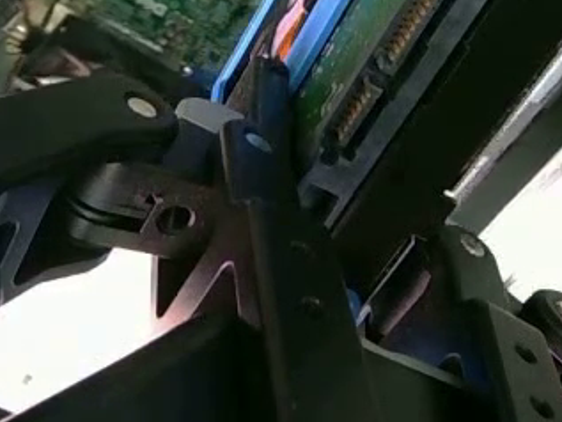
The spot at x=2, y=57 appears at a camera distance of 38.5 cm.
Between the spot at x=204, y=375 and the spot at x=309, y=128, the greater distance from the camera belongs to the spot at x=309, y=128.
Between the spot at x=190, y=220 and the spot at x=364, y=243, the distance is 3.4 cm.
